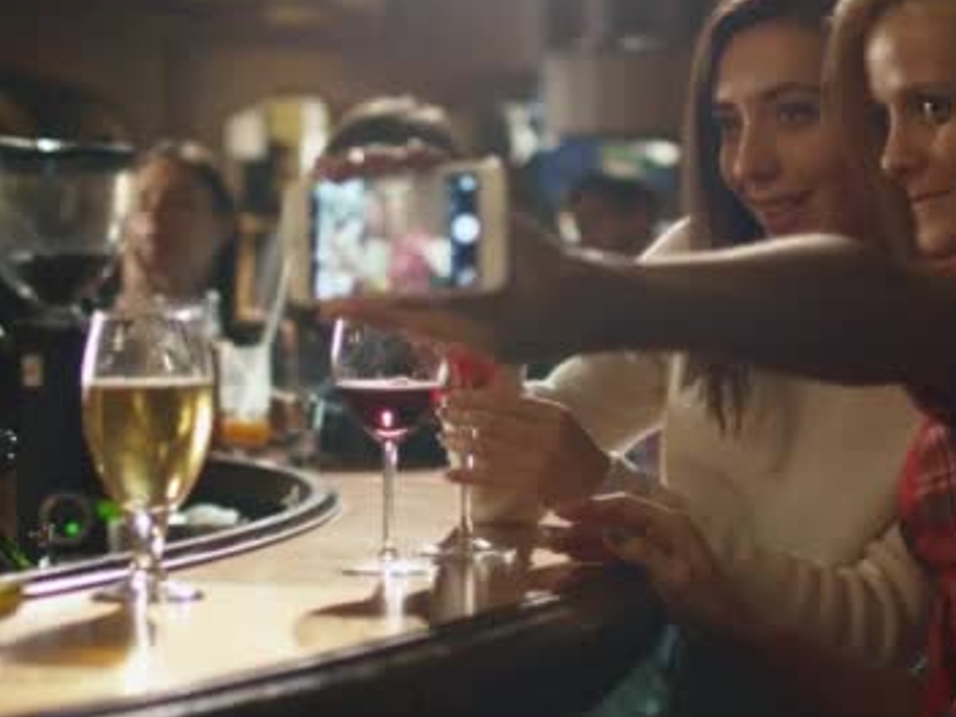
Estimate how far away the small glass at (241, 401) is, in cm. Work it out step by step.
Edges: (245, 345), (247, 448)
Real size ~ 18.9 cm
Size in the image = sqrt((247 - 245)**2 + (448 - 345)**2) = 103 px
Focal length ~ 1730 px
Distance = focal length * real size / size in the image = 1730 * 18.9 / 103 = 317.4 cm
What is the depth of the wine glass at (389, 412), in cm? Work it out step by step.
Edges: (386, 329), (386, 577)
Real size ~ 23.2 cm
Size in the image = 577 - 329 = 248 px
Distance = focal length * real size / size in the image = 1730 * 23.2 / 248 = 161.8 cm
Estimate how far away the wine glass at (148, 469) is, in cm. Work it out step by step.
Edges: (148, 301), (148, 600)
Real size ~ 24.4 cm
Size in the image = 600 - 301 = 299 px
Distance = focal length * real size / size in the image = 1730 * 24.4 / 299 = 141.2 cm
